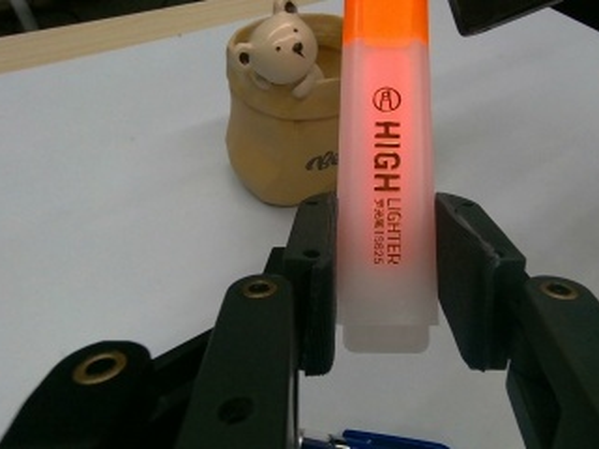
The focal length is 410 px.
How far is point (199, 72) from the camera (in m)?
0.307
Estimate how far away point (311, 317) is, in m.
0.077
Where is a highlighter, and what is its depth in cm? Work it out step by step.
Location: (386, 279)
Edges: (339, 175), (431, 175)
Apparent size = 431 - 339 = 92 px
Actual size ≈ 2.1 cm
Depth = focal length · actual size / apparent size = 410 · 2.1 / 92 = 9.4 cm
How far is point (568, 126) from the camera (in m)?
0.319
